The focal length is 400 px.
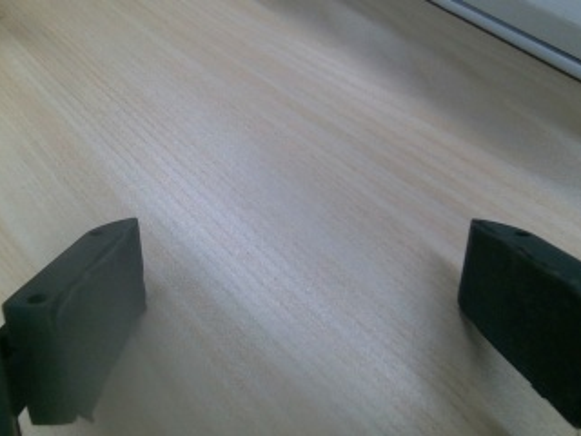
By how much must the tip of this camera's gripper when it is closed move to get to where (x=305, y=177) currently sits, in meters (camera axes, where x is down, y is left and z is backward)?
(-0.019, -0.003, -0.008)

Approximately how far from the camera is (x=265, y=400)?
0.298 feet

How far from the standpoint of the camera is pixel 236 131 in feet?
0.420

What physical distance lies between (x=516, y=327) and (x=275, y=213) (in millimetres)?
64

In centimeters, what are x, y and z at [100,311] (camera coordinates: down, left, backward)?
(1.7, 3.4, -6.8)

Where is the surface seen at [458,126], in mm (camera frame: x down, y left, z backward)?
(-30, -55, -133)

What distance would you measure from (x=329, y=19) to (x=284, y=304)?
11.7cm

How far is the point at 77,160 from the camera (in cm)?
12.0

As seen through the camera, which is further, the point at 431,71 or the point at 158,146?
the point at 431,71

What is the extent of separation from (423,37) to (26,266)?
15.7cm

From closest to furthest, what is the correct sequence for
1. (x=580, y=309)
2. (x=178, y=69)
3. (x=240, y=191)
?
(x=580, y=309) < (x=240, y=191) < (x=178, y=69)

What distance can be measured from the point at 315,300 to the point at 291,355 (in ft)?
0.049

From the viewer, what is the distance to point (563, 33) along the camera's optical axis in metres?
0.136

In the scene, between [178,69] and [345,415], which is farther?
[178,69]

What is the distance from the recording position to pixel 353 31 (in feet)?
0.505

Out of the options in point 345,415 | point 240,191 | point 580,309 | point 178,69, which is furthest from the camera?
point 178,69

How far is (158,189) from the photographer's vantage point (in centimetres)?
11.6

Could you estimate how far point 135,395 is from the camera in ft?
0.294

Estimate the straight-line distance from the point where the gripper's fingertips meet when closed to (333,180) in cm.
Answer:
2.2

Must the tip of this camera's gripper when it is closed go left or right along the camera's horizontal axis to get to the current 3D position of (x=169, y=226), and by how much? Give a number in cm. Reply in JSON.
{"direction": "left", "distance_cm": 3.6}

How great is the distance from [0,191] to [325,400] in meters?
0.110

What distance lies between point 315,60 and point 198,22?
0.050 metres

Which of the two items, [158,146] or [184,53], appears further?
[184,53]

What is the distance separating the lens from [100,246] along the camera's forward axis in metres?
0.073

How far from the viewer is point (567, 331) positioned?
66 millimetres

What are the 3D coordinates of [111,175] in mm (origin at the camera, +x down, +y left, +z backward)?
(-13, 55, -118)

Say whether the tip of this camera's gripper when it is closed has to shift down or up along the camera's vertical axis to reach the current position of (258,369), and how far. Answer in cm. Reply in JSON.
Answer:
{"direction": "down", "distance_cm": 3.0}
